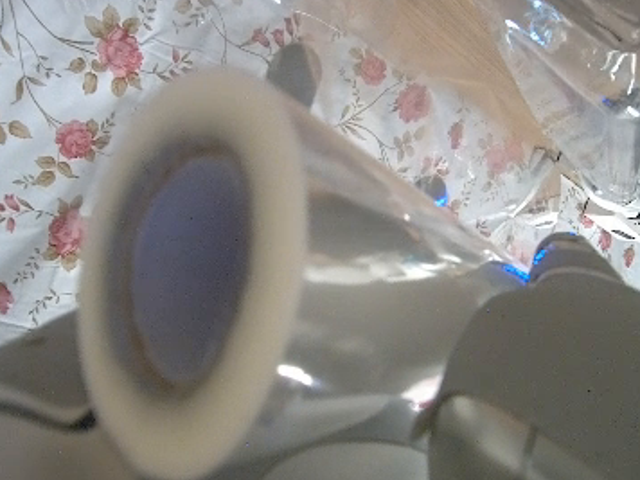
From where this photo was taken, how far away is the surface at (58,58) in inches? -> 22.6 inches.
From where this photo was taken, how far away is the surface at (507,92) in inches? -> 26.3 inches.
From where this photo was taken, how far away is the surface at (389,103) in inches? -> 28.0 inches.
